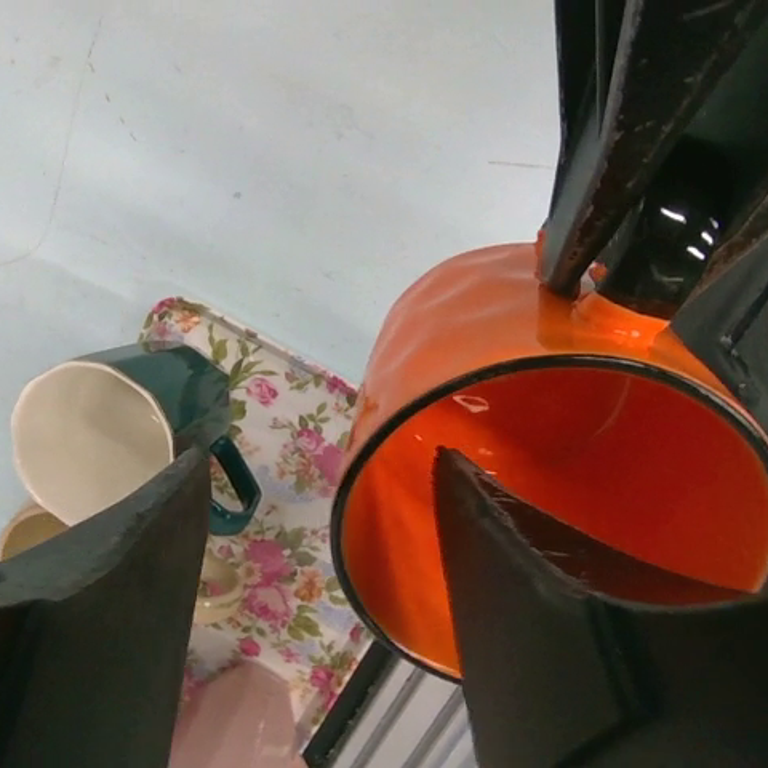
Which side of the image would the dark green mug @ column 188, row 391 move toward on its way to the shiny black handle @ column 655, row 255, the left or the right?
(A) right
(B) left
(A)
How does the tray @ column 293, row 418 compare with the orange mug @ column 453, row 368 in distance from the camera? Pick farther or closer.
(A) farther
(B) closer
(A)
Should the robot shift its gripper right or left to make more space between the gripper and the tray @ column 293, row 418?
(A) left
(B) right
(B)
